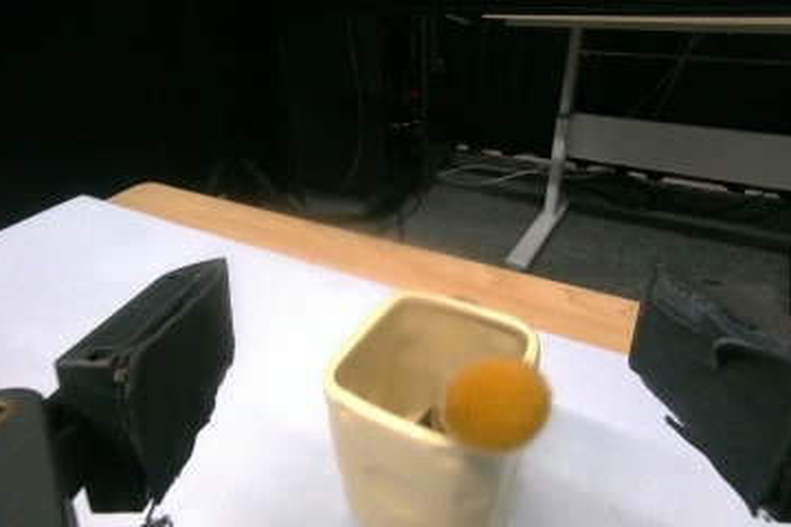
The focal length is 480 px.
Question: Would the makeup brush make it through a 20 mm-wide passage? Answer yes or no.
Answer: No.

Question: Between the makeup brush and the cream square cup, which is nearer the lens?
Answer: The makeup brush is nearer.

